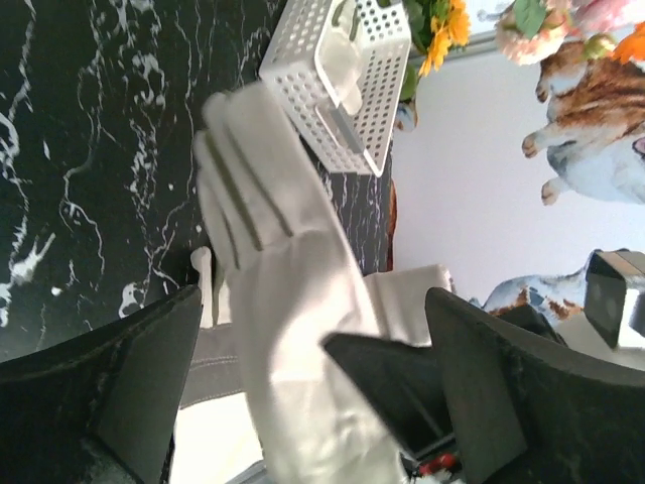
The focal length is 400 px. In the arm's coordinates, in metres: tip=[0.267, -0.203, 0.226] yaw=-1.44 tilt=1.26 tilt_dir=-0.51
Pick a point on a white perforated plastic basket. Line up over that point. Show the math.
White perforated plastic basket: at (348, 143)
Where the gripper would land: (27, 273)
Offset right in the picture: about 0.315 m
Offset up in the picture: about 0.143 m
Picture right, in the arm's axes = (cos(yaw), sin(yaw)) = (cos(-1.44), sin(-1.44)) = (0.130, -0.991)
Picture up, in the arm's axes = (-sin(yaw), cos(yaw)) = (0.991, 0.130)
Move = offset right * picture right + offset up * picture up = 0.315 * (0.130, -0.991) + 0.143 * (0.991, 0.130) = (0.183, -0.294) m
Target = tip + move = (0.267, -0.203) + (0.183, -0.294) = (0.450, -0.497) m
Length of the move = sqrt(0.183^2 + (-0.294)^2) = 0.346 m
Lined up already (within 0.02 m)? 0.346 >= 0.02, so no
